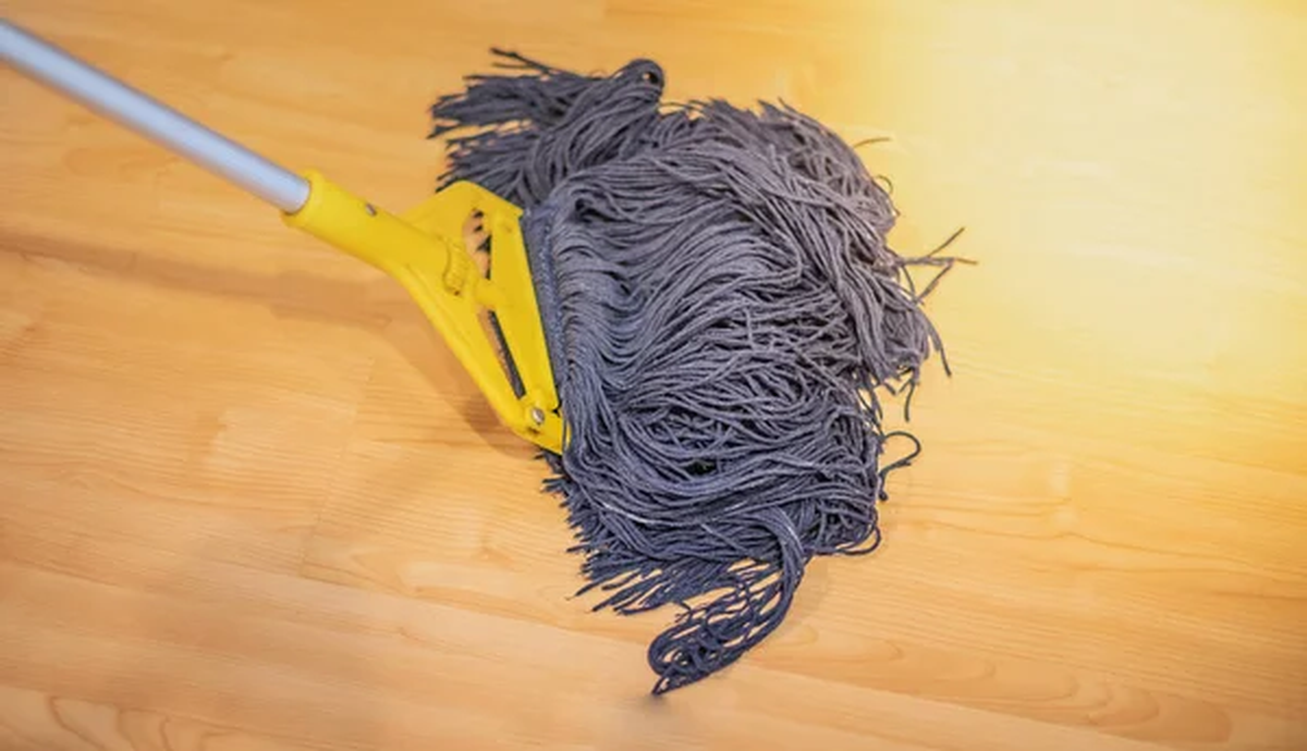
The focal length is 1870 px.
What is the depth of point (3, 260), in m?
1.20
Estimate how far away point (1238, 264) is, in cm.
114.5
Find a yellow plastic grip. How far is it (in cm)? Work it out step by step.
Pixel: (456, 286)
Edges: (316, 173), (560, 451)
Size in the image = √((560 − 316)² + (451 − 173)²) = 370 px
Real size ≈ 20.5 cm
Depth = focal length × real size ÷ size in the image = 1870 × 20.5 ÷ 370 = 103.6 cm
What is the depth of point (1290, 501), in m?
1.08
